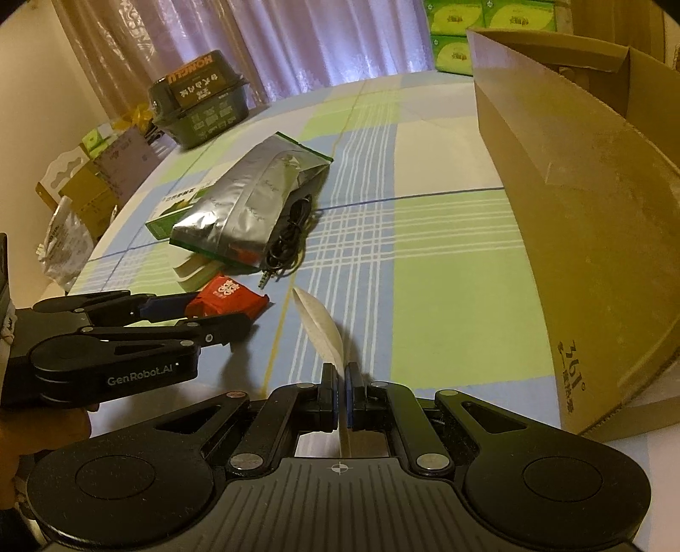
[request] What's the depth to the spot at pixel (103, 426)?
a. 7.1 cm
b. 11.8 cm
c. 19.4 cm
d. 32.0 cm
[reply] c
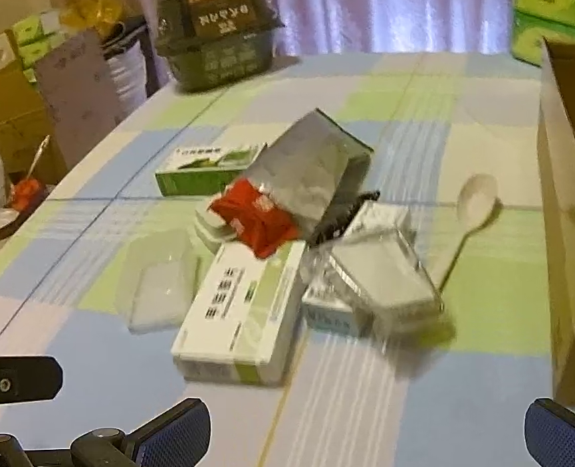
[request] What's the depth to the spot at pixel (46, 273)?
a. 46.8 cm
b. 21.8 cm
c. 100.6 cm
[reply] a
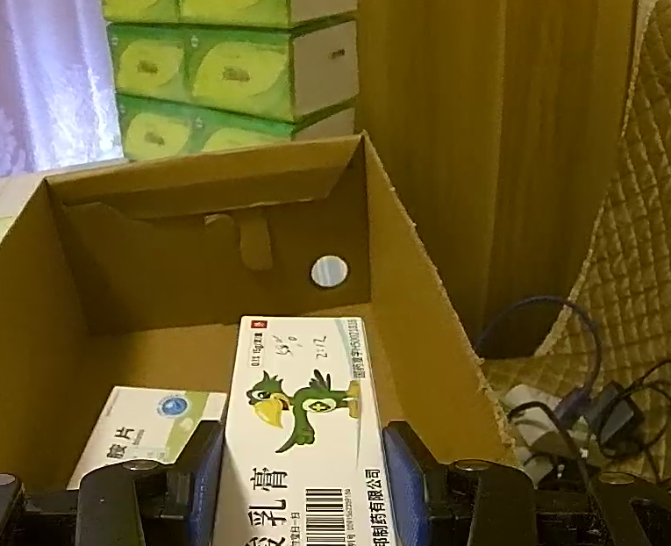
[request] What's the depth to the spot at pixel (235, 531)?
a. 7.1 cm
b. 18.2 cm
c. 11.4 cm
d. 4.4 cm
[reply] c
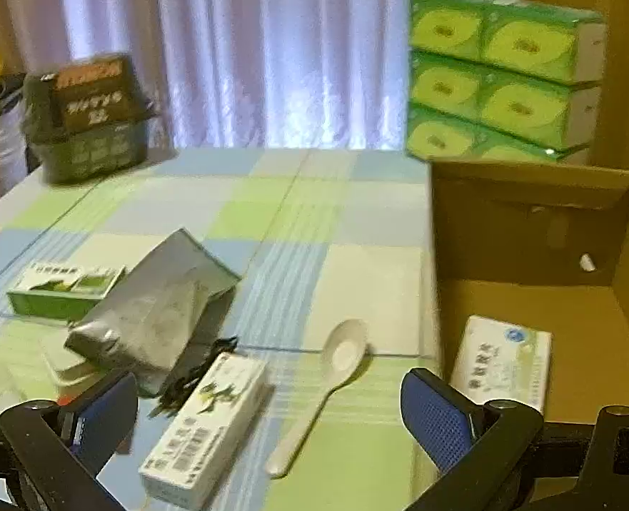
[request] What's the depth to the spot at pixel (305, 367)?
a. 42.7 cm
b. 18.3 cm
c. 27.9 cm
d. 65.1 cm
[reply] a
